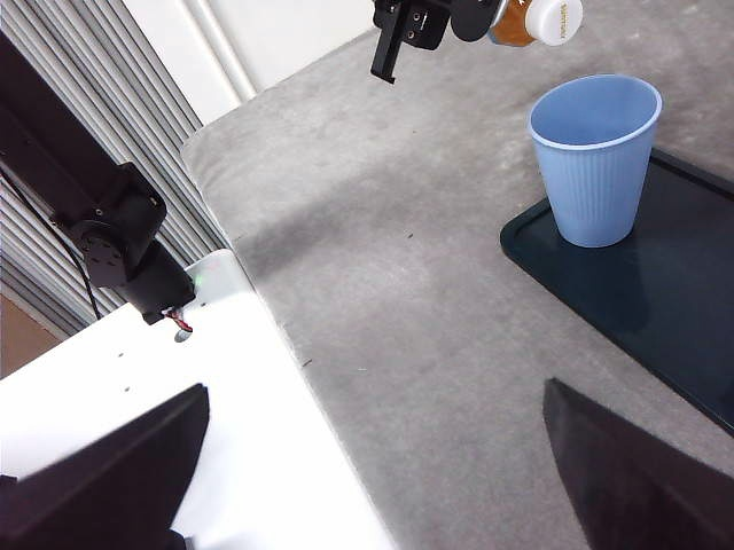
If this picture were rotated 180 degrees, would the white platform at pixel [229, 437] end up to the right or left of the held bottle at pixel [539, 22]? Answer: Right.
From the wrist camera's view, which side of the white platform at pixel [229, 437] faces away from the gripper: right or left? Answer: Left.
